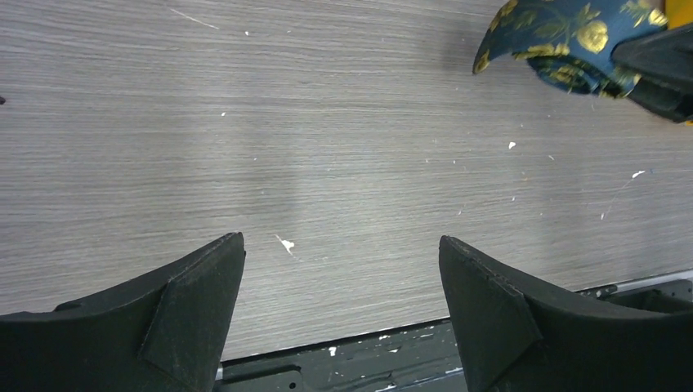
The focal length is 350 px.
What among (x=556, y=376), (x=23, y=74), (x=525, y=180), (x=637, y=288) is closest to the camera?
(x=556, y=376)

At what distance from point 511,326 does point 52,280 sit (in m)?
0.321

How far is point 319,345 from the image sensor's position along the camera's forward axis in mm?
344

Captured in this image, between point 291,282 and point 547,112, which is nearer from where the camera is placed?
point 291,282

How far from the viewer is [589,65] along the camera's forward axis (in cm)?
26.2

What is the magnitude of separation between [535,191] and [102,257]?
0.450 m

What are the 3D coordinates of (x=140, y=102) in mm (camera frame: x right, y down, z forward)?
(-163, -76, 277)

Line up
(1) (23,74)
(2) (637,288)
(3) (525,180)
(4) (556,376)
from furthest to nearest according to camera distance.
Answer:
(2) (637,288)
(3) (525,180)
(1) (23,74)
(4) (556,376)

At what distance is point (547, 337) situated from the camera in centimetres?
7.0

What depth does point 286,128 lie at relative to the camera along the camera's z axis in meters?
0.318

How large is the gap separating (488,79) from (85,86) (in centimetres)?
37.9

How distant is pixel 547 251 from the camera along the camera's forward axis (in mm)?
438

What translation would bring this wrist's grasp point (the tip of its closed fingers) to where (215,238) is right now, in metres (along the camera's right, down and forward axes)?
(-0.111, 0.017, 0.155)

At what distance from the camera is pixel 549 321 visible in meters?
0.069

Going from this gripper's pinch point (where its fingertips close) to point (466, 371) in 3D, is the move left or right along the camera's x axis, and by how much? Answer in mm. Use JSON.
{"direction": "right", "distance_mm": 43}

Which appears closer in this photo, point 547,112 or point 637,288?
point 547,112

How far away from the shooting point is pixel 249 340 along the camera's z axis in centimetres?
32.0

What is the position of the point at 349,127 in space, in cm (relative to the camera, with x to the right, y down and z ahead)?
(0.3, -6.7, 33.8)

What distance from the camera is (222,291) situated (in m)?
0.123

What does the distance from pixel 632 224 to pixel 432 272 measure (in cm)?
32.9

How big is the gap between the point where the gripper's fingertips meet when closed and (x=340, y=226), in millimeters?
193

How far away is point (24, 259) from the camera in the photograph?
0.259 m

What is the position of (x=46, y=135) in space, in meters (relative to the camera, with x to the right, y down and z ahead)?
(-0.222, -0.047, 0.258)

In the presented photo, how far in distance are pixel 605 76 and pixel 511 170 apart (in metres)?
0.157

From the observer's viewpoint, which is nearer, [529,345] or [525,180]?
[529,345]

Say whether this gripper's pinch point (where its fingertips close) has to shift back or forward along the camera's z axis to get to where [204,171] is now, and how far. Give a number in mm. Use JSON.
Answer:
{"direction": "forward", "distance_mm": 148}

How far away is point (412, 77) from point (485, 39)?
7.6cm
